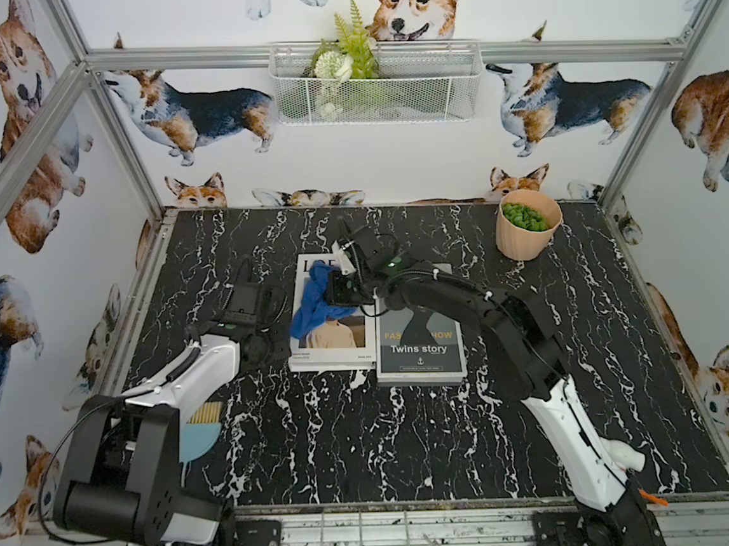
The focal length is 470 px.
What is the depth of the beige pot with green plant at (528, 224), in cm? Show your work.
Endpoints: (528, 188), (528, 260)
Real span ≈ 17.0 cm
Apparent span = 260 - 188 = 72 px
Depth = focal length · real span / apparent span = 470 · 17.0 / 72 = 111.0 cm
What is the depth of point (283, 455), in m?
0.849
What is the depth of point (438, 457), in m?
0.843
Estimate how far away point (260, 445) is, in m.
0.859
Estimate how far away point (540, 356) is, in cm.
62.8
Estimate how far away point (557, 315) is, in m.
1.034
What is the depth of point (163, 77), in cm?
99.0
